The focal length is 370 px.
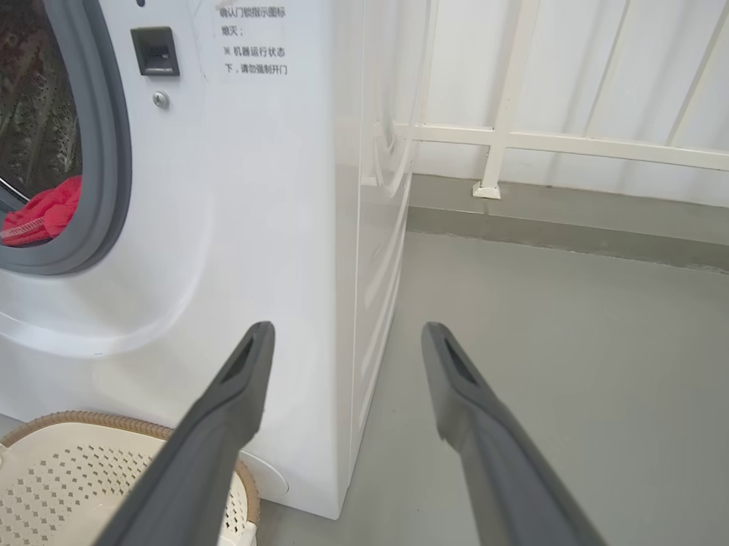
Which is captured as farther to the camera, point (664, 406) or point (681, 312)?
point (681, 312)

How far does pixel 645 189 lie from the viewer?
114.0 cm

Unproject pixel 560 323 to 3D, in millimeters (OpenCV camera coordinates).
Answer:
(393, 103, 772)

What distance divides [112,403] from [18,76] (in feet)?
1.637

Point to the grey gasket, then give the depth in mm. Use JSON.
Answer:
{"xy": [108, 167], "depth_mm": 224}

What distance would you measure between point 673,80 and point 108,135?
124.3 cm

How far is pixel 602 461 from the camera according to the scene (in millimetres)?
515

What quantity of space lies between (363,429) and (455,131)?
880mm

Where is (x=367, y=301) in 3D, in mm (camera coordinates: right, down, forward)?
(2, 26, 338)

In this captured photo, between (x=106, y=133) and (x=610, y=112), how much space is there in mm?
1193

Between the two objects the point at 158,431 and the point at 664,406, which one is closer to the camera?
the point at 158,431

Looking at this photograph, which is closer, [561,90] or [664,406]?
[664,406]

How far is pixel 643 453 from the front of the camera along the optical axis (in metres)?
0.530

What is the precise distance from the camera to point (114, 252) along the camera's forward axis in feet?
0.883

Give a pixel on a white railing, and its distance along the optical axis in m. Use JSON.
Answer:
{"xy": [534, 144], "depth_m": 1.050}

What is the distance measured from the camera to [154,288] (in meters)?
0.276

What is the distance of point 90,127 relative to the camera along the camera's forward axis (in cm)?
21.1

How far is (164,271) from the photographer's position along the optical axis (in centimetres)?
26.5

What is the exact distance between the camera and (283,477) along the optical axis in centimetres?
36.9
